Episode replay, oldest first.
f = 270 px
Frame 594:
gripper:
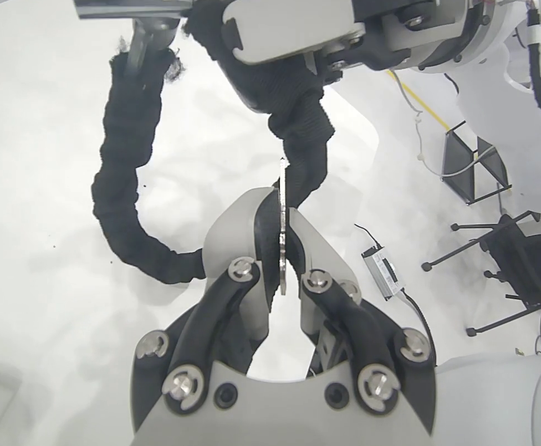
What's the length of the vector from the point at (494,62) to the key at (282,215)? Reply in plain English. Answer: approx 7.8 inches
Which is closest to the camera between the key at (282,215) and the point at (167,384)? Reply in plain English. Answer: I'd say the point at (167,384).
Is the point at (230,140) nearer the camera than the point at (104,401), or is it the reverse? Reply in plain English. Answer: That's the point at (104,401).
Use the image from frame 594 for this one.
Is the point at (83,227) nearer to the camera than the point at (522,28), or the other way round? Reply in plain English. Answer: The point at (522,28) is nearer the lens.
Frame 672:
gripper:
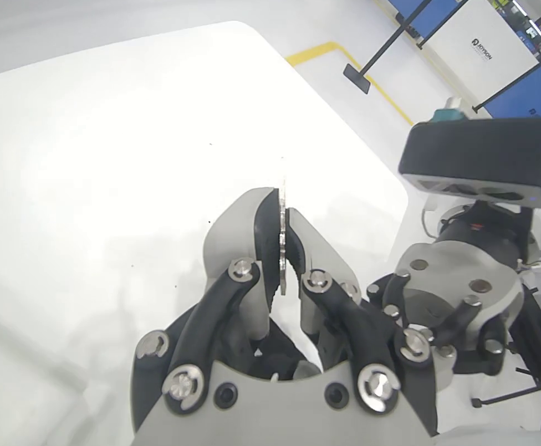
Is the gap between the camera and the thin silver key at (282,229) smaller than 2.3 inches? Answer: No
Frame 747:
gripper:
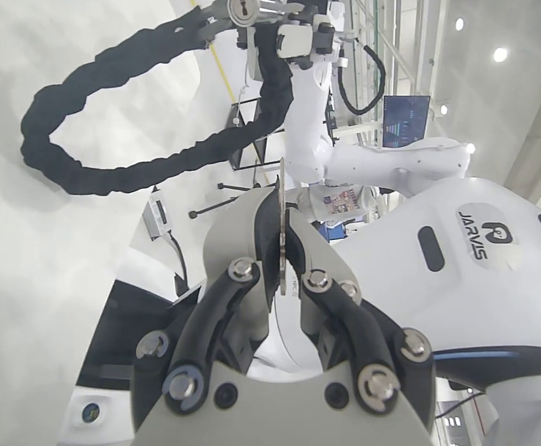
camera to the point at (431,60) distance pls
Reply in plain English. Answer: Approximately 158.4 inches.
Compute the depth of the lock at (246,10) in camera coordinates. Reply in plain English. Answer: 5.5 inches from the camera.
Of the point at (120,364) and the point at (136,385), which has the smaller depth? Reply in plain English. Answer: The point at (136,385).
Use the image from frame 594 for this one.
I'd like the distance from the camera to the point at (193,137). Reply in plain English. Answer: It's 14.5 inches away.
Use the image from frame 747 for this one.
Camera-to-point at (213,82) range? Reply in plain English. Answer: I'd say 98.8 inches.
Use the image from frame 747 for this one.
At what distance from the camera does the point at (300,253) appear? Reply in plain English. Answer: The point at (300,253) sits about 4.0 inches away.
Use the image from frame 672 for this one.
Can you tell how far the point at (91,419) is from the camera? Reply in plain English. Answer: 9.4 inches or so.
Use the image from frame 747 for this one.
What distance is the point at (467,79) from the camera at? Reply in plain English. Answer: The depth is 152.2 inches.
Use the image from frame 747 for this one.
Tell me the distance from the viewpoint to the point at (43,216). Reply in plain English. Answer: Maybe 10.2 inches.
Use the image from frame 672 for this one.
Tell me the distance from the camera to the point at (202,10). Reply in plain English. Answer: Approximately 69.0 inches.
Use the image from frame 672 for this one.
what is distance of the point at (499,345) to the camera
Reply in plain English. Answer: I'd estimate 5.1 inches.
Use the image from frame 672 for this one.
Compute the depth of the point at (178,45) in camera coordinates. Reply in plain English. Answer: 18.3 inches.
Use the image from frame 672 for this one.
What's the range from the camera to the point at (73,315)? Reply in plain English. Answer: The depth is 10.3 inches.
